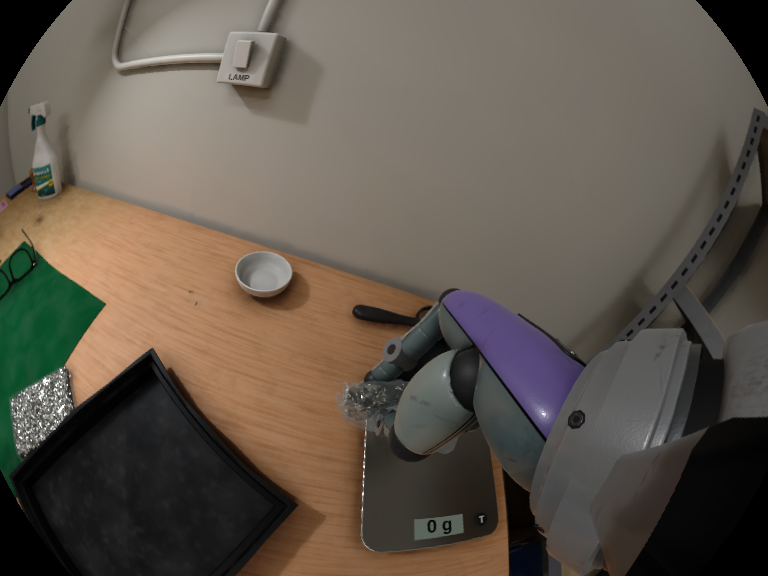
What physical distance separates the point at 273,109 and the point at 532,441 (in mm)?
422

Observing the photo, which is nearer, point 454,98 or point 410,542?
point 410,542

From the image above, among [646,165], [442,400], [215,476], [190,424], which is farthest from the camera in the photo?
[646,165]

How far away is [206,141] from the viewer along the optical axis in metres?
0.301

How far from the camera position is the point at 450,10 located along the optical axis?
0.180 meters

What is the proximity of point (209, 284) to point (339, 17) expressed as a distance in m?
0.414

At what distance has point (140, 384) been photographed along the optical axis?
17.4 centimetres

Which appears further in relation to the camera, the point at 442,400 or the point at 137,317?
the point at 137,317

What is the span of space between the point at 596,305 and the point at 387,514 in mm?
652

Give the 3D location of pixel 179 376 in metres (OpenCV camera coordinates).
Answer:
(-0.228, 0.099, 0.210)

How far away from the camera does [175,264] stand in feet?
1.003

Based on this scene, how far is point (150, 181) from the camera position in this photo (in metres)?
0.334

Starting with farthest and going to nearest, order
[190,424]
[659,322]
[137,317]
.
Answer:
[659,322]
[137,317]
[190,424]

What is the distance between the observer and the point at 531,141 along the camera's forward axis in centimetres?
29.2

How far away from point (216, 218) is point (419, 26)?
0.458 m

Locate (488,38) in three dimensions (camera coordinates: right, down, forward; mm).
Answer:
(137, -328, 201)

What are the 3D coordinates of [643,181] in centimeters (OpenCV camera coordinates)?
(50.7, -20.8, 28.2)

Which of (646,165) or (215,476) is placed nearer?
(215,476)

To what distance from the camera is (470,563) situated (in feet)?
0.512

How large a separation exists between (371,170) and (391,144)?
0.161 feet

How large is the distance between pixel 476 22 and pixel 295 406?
527mm

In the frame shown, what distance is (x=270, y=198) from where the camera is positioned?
376 millimetres

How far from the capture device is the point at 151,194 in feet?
1.157
